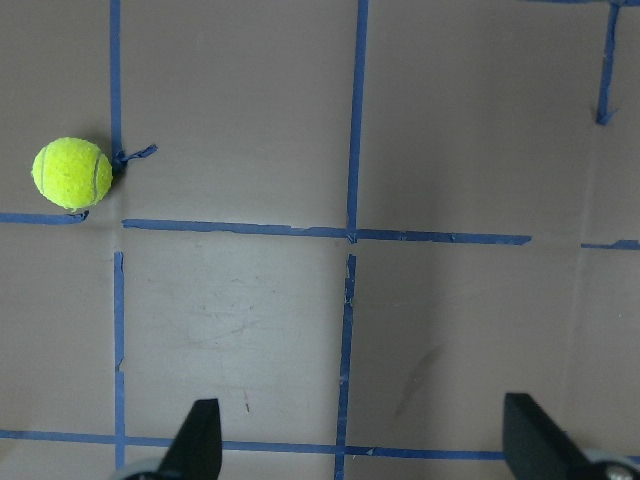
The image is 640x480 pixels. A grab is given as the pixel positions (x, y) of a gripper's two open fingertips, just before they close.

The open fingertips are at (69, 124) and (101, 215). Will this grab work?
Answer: Yes

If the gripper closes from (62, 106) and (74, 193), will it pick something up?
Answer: No

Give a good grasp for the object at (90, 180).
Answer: [[75, 126], [79, 217]]

